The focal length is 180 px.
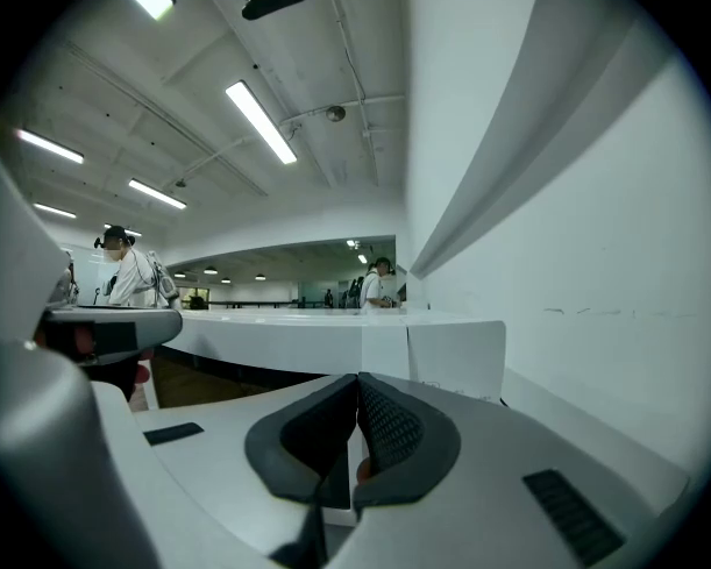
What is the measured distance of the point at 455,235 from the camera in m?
1.071

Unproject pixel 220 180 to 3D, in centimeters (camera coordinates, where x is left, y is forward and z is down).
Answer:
(275.2, 278.3, -210.8)

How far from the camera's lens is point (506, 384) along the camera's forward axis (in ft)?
1.329

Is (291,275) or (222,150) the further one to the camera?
(291,275)

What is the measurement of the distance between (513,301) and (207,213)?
5.749 m

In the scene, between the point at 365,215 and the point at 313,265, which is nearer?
the point at 365,215

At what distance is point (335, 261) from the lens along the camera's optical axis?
4567 mm

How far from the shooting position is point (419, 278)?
2.486m

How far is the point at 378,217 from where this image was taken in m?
2.785

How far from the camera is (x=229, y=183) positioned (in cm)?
291.3

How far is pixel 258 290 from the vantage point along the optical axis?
460.2cm

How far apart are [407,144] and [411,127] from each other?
31.5 cm

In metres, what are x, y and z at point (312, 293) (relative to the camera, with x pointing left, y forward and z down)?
(1.191, 4.790, 0.256)

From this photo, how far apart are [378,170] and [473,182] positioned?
233.1 centimetres

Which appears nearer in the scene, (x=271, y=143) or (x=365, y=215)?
(x=271, y=143)

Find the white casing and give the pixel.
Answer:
[454, 347]

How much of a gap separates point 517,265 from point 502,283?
12.0 centimetres

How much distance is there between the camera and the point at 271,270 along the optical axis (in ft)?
15.238
